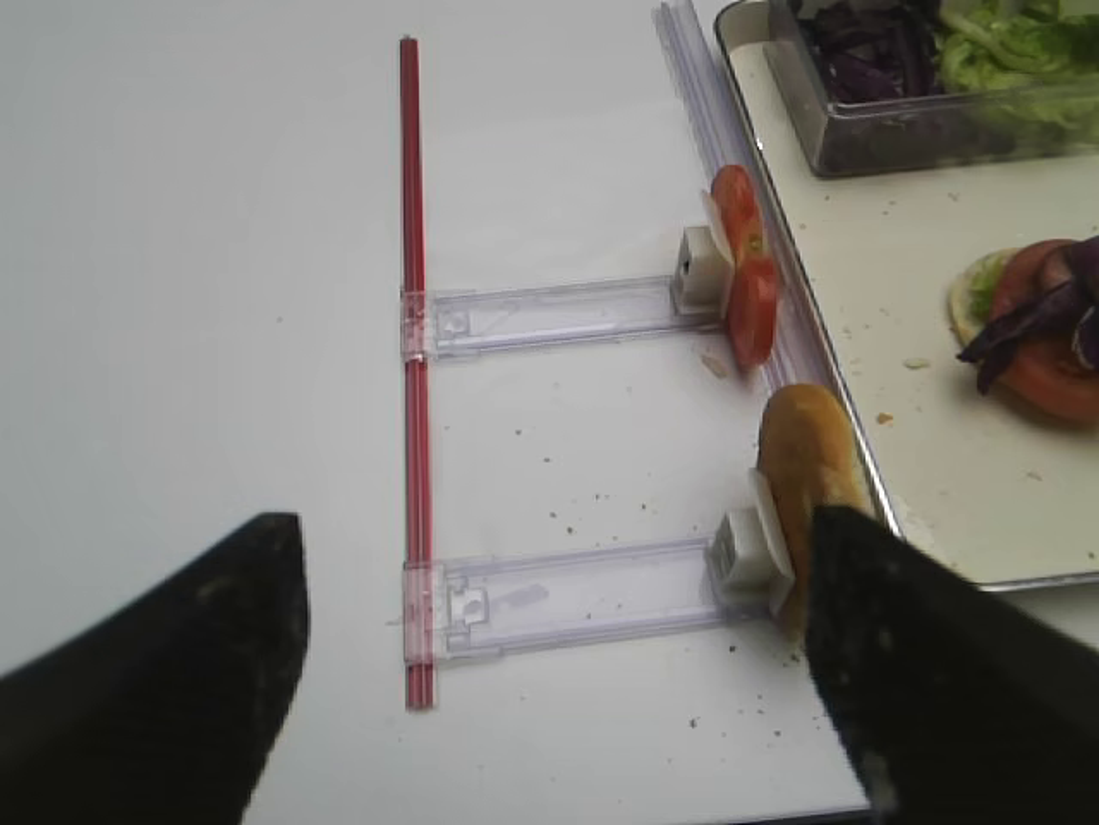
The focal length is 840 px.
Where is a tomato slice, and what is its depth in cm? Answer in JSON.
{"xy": [752, 299], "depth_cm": 35.0}
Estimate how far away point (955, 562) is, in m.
0.335
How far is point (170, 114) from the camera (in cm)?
49.5
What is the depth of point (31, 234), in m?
0.445
